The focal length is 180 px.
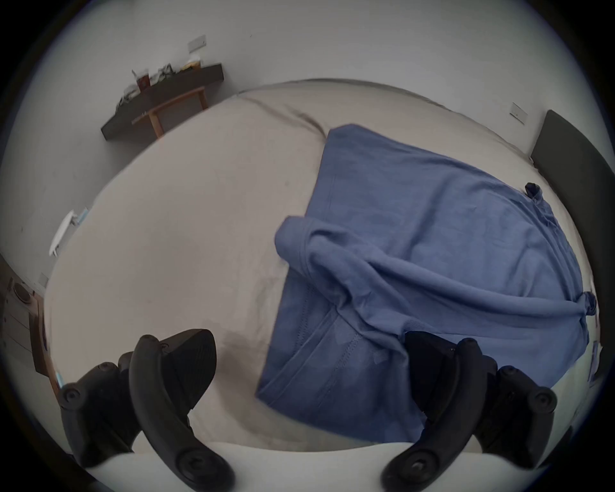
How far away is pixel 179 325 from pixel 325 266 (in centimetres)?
11.9

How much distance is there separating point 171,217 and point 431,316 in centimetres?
28.8

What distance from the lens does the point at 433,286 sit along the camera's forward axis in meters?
0.132

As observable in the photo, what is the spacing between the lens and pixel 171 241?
15.2 centimetres

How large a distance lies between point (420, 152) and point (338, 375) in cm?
32.5

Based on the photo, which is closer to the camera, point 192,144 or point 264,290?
point 264,290

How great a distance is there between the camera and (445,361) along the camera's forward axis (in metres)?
0.063

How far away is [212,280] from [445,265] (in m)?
0.189

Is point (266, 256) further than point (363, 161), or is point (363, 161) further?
point (363, 161)

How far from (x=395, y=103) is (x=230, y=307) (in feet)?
2.429

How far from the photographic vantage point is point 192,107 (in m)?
0.756

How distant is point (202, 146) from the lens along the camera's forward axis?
28.6 centimetres

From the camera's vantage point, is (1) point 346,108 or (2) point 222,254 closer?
(2) point 222,254

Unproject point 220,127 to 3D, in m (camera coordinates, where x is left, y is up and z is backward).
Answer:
(0.211, 0.289, -0.344)

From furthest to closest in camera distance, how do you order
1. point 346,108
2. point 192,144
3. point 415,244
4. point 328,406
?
point 346,108
point 192,144
point 415,244
point 328,406

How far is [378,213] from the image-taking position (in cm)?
15.6

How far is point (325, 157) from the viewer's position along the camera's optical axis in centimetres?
21.6

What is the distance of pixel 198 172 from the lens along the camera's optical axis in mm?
225

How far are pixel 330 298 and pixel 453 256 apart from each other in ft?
0.383

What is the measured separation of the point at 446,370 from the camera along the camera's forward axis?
60mm

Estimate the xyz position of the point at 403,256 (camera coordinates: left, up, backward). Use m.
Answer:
(-0.072, -0.007, -0.126)

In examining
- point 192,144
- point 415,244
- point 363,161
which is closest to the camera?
point 415,244

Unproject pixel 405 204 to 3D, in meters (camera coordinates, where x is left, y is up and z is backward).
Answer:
(-0.099, 0.043, -0.164)
